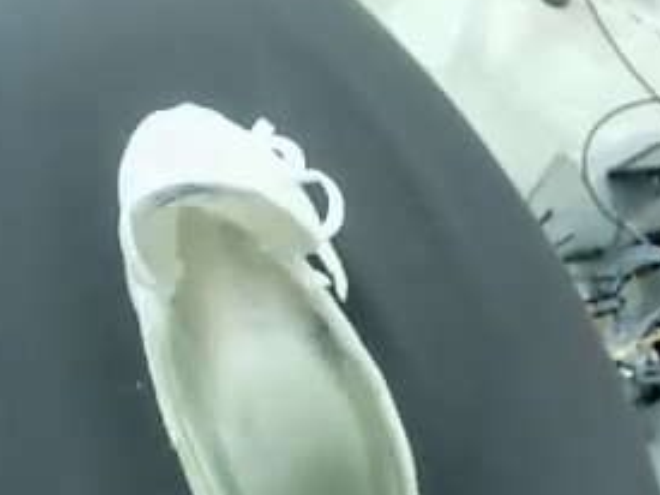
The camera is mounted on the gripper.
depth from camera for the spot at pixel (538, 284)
It's roughly 31.2 cm from the lens.
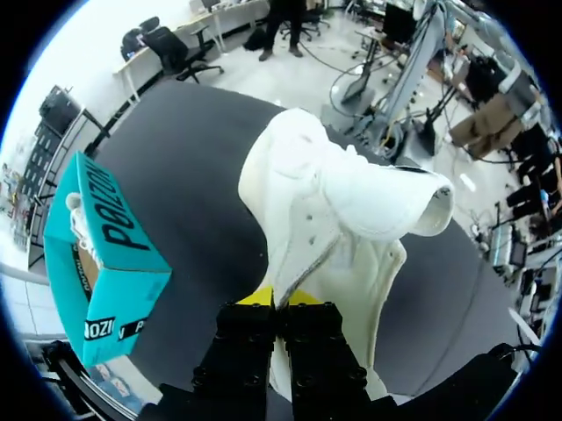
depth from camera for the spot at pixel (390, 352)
It's roughly 21.7 cm from the lens.
